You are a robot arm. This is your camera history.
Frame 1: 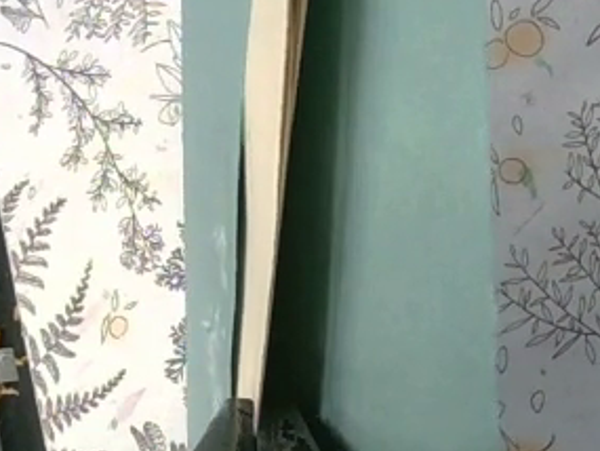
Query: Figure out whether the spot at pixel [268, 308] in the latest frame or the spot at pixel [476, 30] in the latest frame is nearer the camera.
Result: the spot at pixel [476, 30] in the latest frame
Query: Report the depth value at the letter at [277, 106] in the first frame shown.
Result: 0.134 metres
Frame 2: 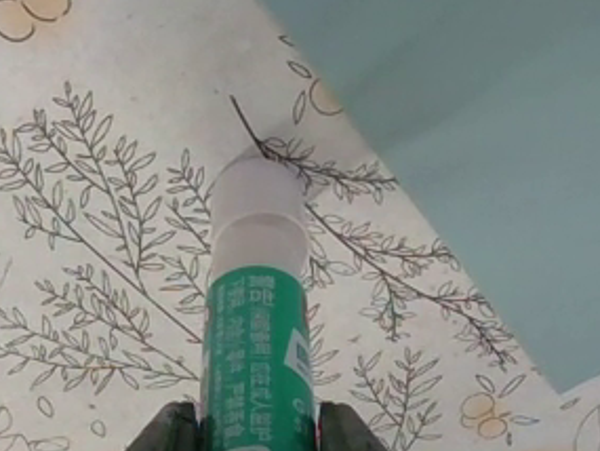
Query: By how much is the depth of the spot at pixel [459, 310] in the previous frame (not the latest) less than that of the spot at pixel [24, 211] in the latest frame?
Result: 0.083 metres
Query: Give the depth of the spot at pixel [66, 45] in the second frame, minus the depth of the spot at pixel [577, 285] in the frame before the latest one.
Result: -0.085 metres
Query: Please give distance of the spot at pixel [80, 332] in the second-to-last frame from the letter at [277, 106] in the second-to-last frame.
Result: 0.204 metres
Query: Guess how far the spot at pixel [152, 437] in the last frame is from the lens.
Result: 0.121 metres
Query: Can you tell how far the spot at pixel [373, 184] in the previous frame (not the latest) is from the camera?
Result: 0.126 metres
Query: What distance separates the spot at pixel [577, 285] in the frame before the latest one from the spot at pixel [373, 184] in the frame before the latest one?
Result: 0.154 metres
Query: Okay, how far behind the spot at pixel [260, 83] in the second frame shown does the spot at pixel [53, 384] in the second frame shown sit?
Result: 0.041 metres
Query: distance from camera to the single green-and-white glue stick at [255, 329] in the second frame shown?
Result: 0.154 metres
